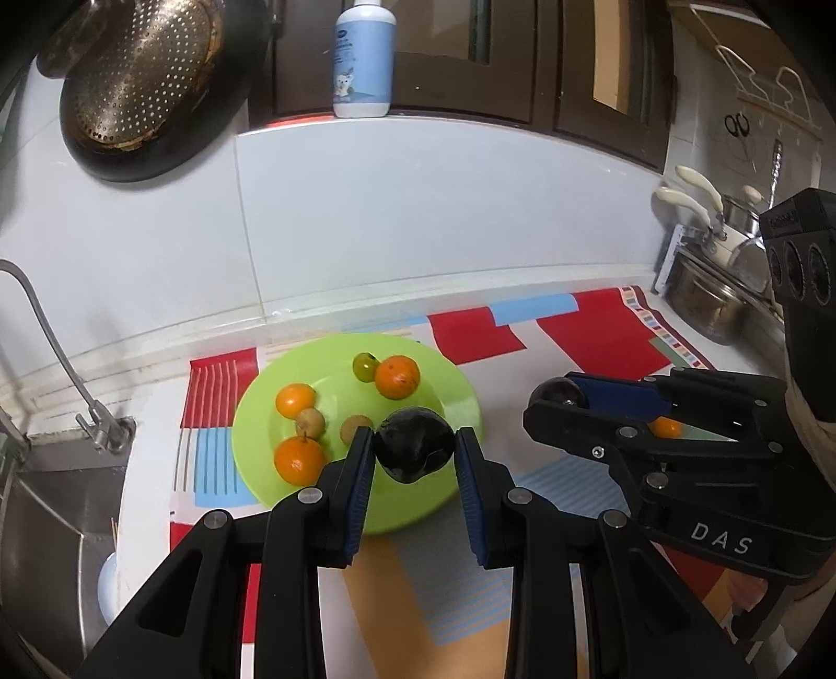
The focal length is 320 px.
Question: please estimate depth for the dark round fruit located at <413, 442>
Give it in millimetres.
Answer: 107 mm

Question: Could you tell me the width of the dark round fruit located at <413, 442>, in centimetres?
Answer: 2.8 cm

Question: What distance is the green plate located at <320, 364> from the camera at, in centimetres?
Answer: 31.6 cm

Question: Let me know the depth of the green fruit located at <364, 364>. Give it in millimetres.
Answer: 299 mm

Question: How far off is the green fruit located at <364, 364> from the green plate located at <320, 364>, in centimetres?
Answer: 5.1 cm

